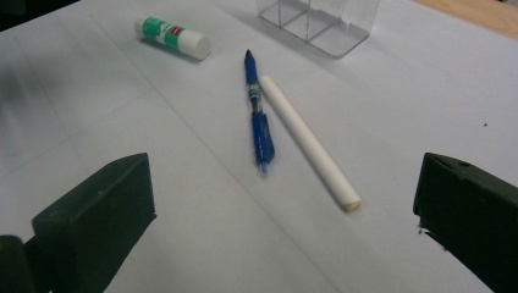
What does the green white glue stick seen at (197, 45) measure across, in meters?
0.023 m.
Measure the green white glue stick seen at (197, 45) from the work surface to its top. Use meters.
0.025 m.
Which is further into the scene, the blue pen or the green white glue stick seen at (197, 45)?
The green white glue stick.
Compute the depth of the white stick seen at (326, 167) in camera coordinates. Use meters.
0.197 m.
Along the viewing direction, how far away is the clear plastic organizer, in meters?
0.246 m.
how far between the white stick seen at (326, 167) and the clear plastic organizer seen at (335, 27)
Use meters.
0.138 m.
